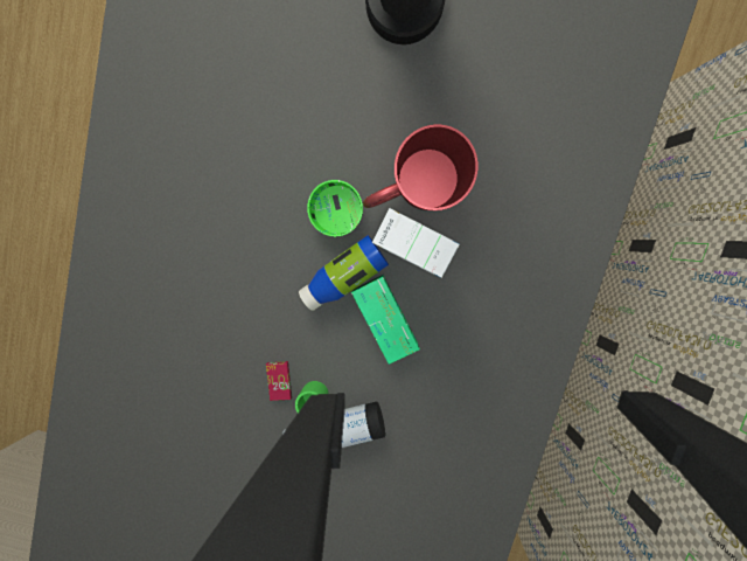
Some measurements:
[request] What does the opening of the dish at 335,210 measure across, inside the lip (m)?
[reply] 0.061
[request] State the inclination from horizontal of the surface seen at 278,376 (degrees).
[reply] 0
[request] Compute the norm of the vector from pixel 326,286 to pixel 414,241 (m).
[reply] 0.153
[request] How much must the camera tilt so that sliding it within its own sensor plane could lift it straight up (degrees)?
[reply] 82
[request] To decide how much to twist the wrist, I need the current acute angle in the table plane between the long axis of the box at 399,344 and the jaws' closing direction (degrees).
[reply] 63
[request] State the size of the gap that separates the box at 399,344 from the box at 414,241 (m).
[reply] 0.035
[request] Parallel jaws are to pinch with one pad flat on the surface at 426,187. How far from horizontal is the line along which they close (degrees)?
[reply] 90
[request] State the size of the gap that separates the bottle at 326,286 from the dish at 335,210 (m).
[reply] 0.015
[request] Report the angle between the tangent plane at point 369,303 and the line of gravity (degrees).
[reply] 90
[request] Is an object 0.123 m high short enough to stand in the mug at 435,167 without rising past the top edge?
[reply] No
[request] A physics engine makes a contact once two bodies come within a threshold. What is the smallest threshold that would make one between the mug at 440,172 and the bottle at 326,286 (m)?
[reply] 0.032
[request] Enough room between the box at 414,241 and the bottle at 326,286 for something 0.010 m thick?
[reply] No
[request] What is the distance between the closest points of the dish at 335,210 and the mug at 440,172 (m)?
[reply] 0.007
